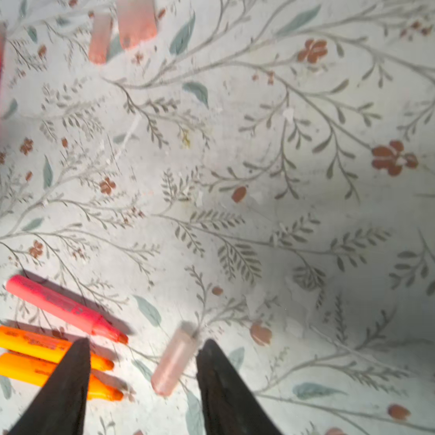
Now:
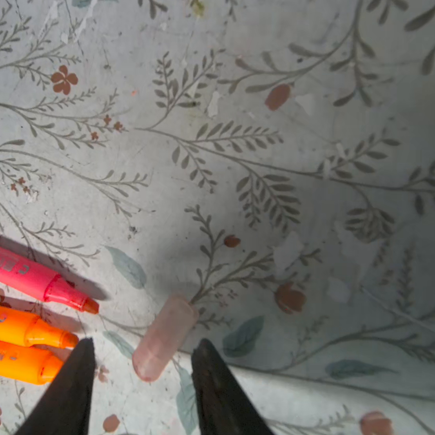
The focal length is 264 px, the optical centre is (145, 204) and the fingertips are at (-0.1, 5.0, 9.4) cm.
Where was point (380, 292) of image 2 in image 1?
[324, 329]
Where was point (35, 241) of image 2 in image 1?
[87, 292]
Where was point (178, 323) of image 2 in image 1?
[183, 350]
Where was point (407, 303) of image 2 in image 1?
[344, 337]
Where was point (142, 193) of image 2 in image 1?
[156, 257]
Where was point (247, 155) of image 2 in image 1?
[223, 231]
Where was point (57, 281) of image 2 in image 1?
[100, 320]
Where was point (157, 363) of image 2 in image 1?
[169, 382]
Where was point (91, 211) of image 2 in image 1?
[124, 270]
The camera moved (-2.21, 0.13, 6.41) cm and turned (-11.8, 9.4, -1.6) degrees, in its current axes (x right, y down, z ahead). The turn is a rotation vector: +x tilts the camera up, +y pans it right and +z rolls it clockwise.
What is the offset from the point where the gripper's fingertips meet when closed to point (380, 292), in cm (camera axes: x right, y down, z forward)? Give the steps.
In image 1: (324, 329)
Lens distortion: small
Corrected for the turn = (324, 329) rotated by (11.8, -9.4, 1.6) degrees = (255, 264)
Disparity in x = 255 − 380 = -125 px
Pixels from centre = 255 − 145 = 110 px
Depth = (focal length × move right − pixels from centre × move ahead) ÷ disparity = (264 × (-2.21) − 110 × 6.41) ÷ (-125) = (-583.44 − 705.1) ÷ (-125) = -1288.54 ÷ (-125) = 10.3 cm
Right of the camera = (x − centre x) × depth ÷ focal length = (380 − 145) × 10.3 ÷ 264 = 9.2 cm
Down from the camera = (y − centre y) × depth ÷ focal length = (292 − 204) × 10.3 ÷ 264 = 3.4 cm
From the fingertips = (right, down, depth) − fingertips = (9.2, 3.4, 10.3) − (-0.1, 5.0, 9.4) = (9.3, -1.6, 0.9) cm
Between the fingers? no
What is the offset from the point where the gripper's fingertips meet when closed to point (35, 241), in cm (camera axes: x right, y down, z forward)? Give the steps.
In image 1: (87, 292)
Lens distortion: small
Corrected for the turn = (87, 292) rotated by (11.8, -9.4, 1.6) degrees = (41, 235)
Disparity in x = 41 − 35 = 6 px, too small to triangulate
Depth ≈ 14.4 cm
Right of the camera = (x − centre x) × depth ÷ focal length = (35 − 145) × 14.4 ÷ 264 = -6.0 cm
Down from the camera = (y − centre y) × depth ÷ focal length = (241 − 204) × 14.4 ÷ 264 = 2.0 cm
From the fingertips = (right, down, depth) − fingertips = (-6.0, 2.0, 14.4) − (-0.1, 5.0, 9.4) = (-5.9, -3.0, 5.0) cm
Between the fingers? no
